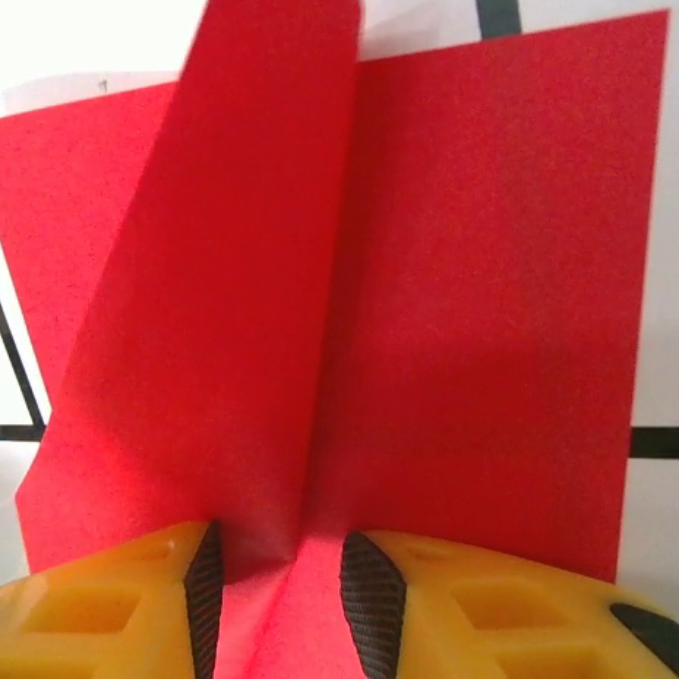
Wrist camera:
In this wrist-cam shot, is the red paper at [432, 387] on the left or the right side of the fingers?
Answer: right
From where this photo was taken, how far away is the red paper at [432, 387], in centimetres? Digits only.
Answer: 7.4
